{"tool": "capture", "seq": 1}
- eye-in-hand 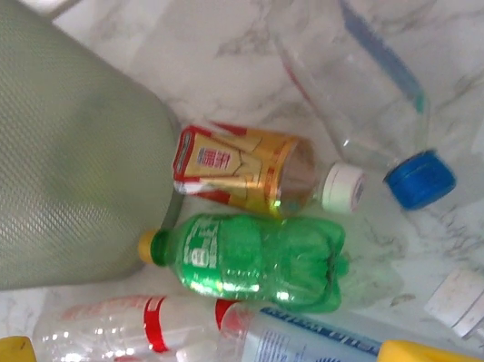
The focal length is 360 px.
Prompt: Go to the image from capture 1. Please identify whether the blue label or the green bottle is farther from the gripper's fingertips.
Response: the blue label

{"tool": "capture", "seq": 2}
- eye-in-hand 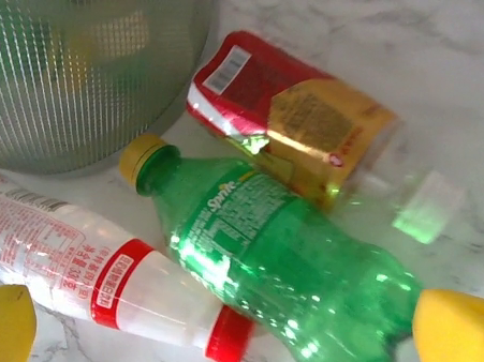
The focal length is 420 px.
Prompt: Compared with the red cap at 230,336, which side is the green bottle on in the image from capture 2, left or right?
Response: right

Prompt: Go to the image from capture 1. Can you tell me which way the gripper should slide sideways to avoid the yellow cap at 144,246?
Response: right

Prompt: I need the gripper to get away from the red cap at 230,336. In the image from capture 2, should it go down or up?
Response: up

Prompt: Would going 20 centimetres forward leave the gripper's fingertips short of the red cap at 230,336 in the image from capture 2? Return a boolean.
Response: false

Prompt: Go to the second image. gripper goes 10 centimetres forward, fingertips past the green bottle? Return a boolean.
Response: true

